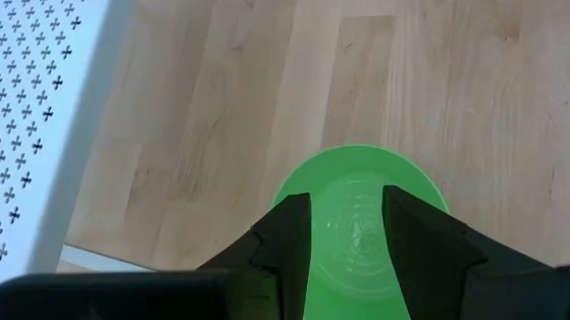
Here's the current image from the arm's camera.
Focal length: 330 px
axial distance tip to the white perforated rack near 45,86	2.5 inches.
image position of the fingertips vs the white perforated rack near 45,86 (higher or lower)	Lower.
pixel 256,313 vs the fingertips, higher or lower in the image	Lower.
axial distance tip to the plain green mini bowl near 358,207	4.6 inches.
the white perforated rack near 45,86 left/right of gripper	Left.
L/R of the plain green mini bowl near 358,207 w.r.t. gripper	Right.
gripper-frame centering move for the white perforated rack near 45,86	5.6 inches to the left and 1.0 inches up.
